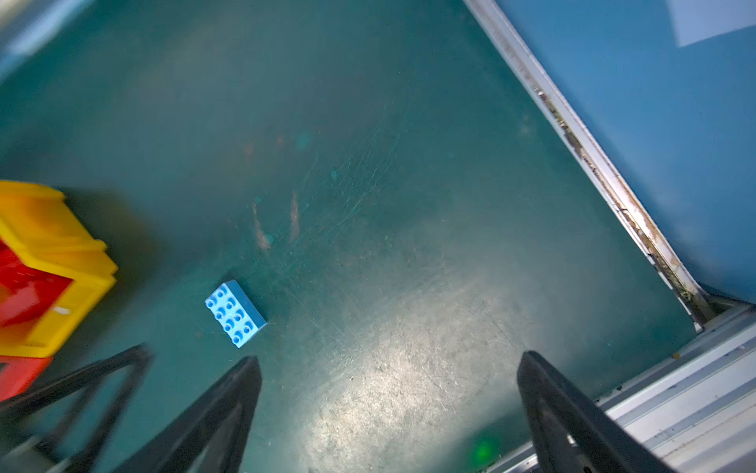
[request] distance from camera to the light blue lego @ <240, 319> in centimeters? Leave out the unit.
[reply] 29.4
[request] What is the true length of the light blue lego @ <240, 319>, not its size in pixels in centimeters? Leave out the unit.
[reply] 6.4
